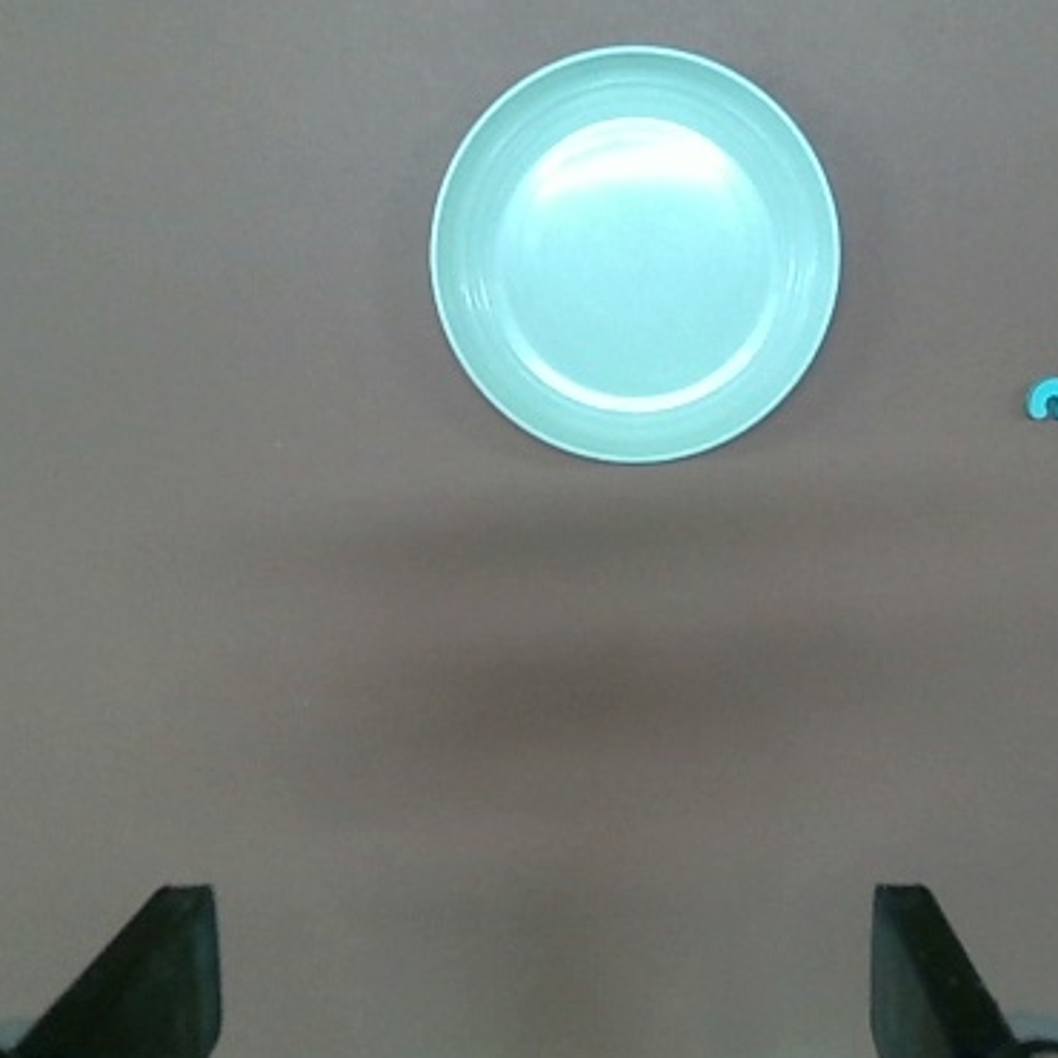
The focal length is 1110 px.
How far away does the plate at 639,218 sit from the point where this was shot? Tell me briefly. From the viewpoint of this photo, the plate at 639,218 is 548 mm away.
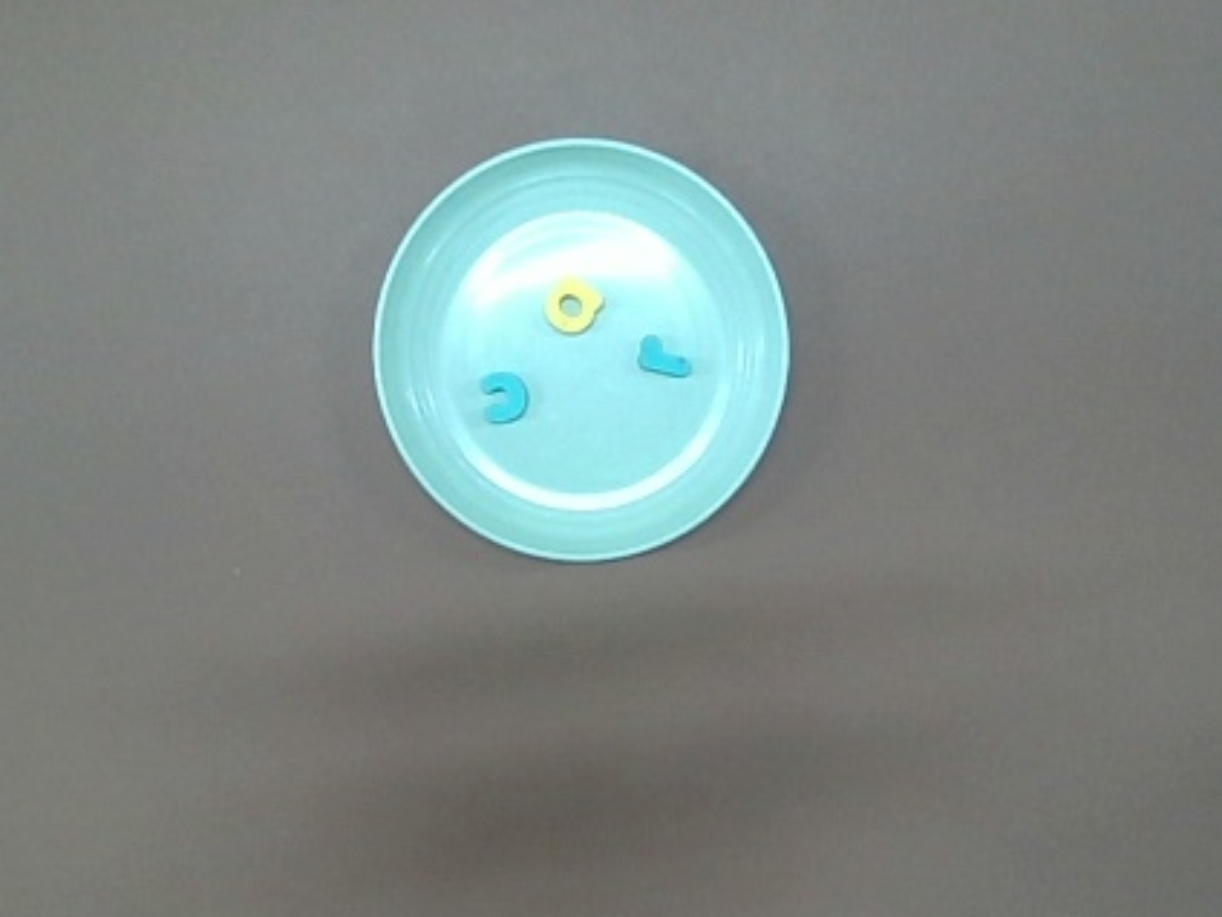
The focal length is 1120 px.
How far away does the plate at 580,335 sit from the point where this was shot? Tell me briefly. From the viewpoint of this photo, the plate at 580,335 is 548 mm away.
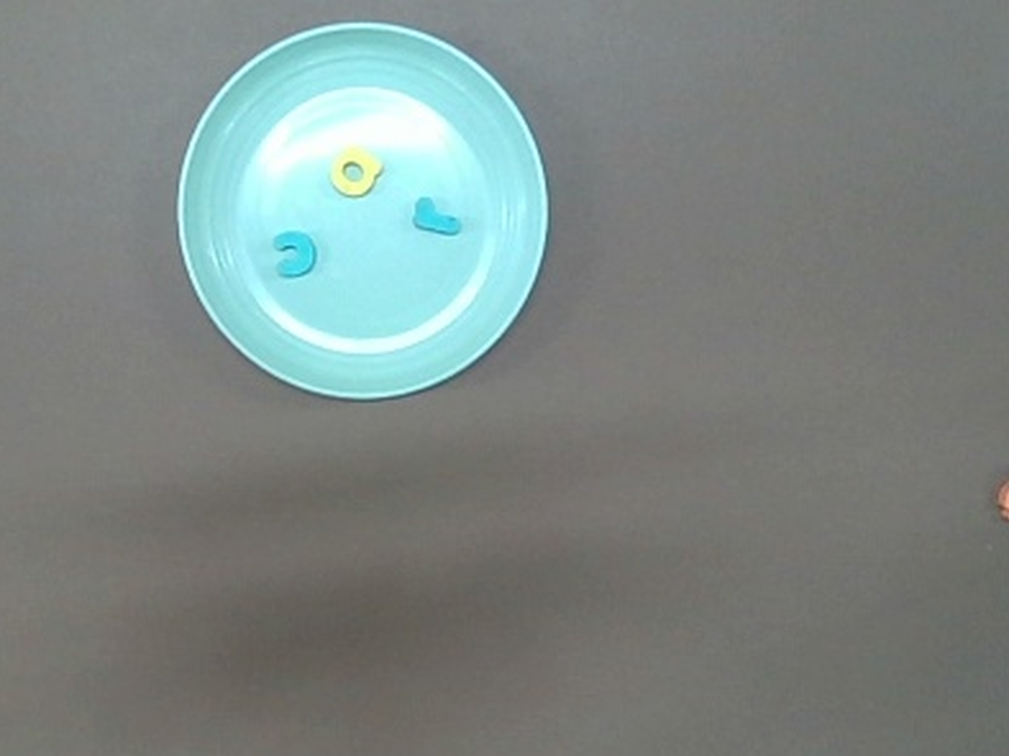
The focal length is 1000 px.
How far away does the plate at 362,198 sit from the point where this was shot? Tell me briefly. From the viewpoint of this photo, the plate at 362,198 is 547 mm away.
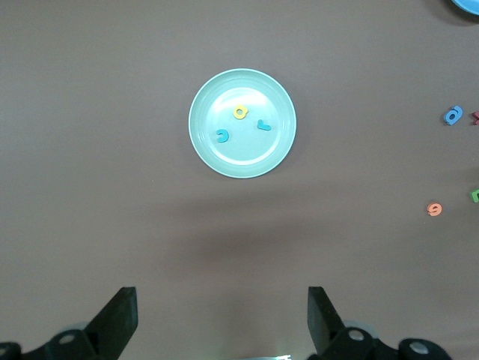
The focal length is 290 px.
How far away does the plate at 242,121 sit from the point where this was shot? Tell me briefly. From the viewpoint of this photo, the plate at 242,121 is 549 mm away.
